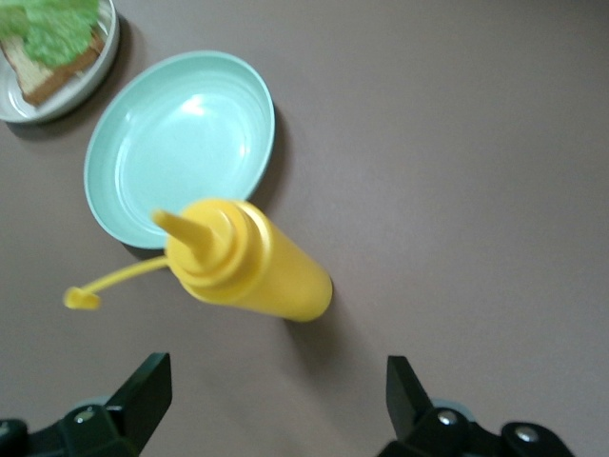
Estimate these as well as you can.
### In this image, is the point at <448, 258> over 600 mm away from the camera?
No

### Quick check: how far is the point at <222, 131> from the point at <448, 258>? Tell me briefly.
~231 mm

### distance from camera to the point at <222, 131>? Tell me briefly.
It's about 350 mm away.

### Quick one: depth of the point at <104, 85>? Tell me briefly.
The point at <104, 85> sits about 427 mm away.

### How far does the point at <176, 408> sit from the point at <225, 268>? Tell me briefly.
Just about 204 mm.

